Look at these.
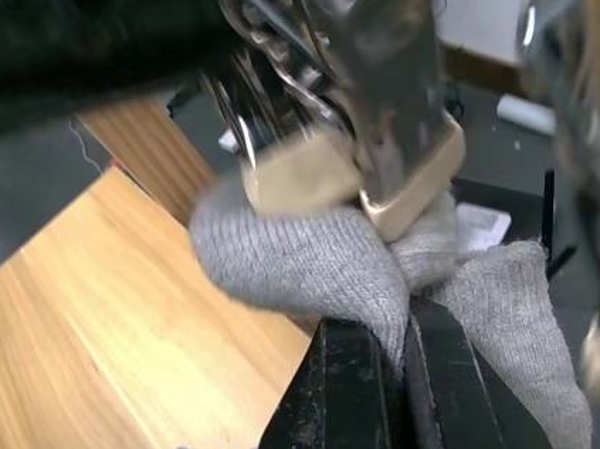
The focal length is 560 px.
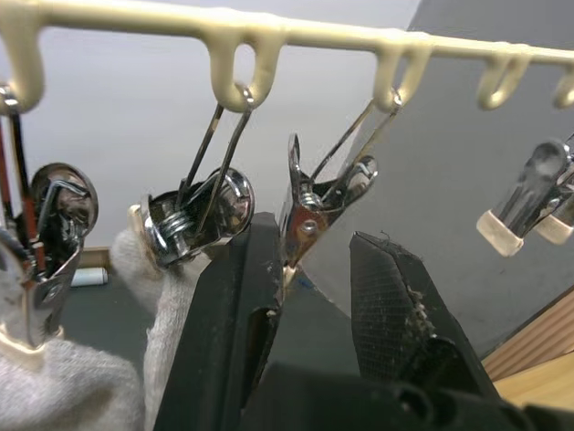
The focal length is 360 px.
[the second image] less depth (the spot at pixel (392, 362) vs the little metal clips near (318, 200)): The spot at pixel (392, 362)
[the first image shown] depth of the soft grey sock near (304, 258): 8 cm
